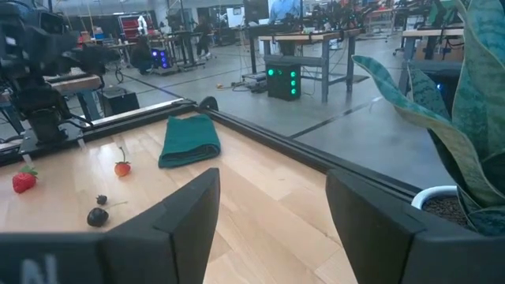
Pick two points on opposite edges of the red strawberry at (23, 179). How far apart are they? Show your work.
True span: about 3.5 cm
Endpoints: (17, 173), (31, 187)
Span in the image = sqrt((31 - 17)^2 + (187 - 173)^2) = 20 px
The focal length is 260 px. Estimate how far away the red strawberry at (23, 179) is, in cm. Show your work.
Distance = focal length * true span / span in the image = 260 * 3.5 / 20 = 45.5 cm
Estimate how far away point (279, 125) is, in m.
2.707
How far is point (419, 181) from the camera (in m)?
1.642
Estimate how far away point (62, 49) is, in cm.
44.4
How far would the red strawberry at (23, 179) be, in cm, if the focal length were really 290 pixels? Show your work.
Distance = focal length * true span / span in the image = 290 * 3.5 / 20 = 50.8 cm
